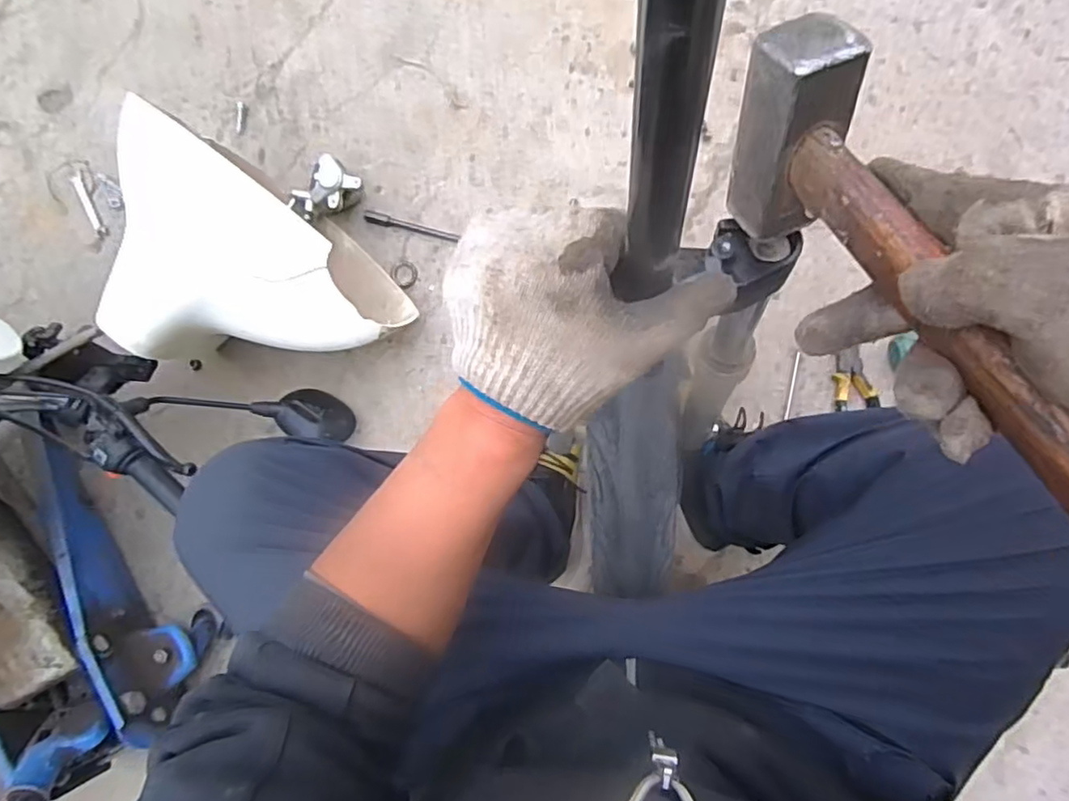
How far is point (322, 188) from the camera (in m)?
0.91
